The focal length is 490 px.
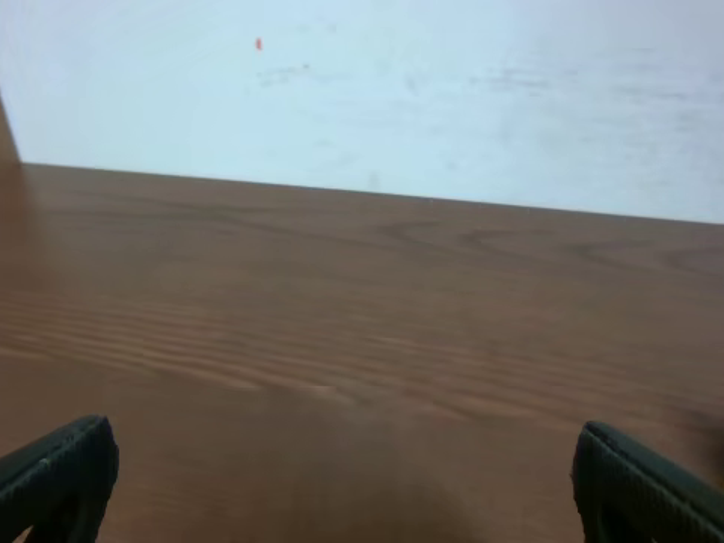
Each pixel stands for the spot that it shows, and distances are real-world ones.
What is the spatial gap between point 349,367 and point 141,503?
0.517ft

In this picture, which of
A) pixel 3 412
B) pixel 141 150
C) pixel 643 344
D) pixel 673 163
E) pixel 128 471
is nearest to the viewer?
pixel 128 471

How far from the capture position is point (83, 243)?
0.483 metres

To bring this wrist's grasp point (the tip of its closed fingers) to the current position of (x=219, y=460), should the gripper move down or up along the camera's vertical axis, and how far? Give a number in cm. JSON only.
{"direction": "down", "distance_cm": 7.7}

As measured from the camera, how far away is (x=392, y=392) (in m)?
0.337

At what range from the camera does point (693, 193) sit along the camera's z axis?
578 millimetres

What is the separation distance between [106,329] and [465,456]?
0.923ft

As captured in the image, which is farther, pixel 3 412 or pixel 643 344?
pixel 643 344

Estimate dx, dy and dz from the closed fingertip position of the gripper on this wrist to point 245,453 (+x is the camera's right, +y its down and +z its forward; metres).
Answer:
(-0.064, 0.074, 0.192)

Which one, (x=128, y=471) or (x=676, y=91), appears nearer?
(x=128, y=471)

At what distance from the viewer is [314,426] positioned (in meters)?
0.308

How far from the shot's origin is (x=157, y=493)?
26.1 centimetres

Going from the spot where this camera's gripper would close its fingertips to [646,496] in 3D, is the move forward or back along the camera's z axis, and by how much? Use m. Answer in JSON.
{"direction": "back", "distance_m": 0.019}

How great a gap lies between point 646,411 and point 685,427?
2.3 centimetres

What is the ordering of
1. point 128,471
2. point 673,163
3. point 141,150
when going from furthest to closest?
1. point 141,150
2. point 673,163
3. point 128,471

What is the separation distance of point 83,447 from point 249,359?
0.274 m

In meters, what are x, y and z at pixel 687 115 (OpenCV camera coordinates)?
(0.346, -0.167, 0.535)

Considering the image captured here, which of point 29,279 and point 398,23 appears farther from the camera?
point 398,23

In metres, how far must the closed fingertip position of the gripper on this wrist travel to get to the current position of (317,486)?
0.198

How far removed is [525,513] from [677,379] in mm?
179

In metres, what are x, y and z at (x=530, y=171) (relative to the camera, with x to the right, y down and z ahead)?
(0.197, -0.118, 0.587)

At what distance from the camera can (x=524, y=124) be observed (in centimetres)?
56.0

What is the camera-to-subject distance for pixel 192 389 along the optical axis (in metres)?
0.327

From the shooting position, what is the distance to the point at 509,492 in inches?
10.92

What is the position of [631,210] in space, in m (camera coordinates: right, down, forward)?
(0.320, -0.073, 0.596)

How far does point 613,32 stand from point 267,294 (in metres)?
0.433

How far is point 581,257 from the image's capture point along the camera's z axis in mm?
511
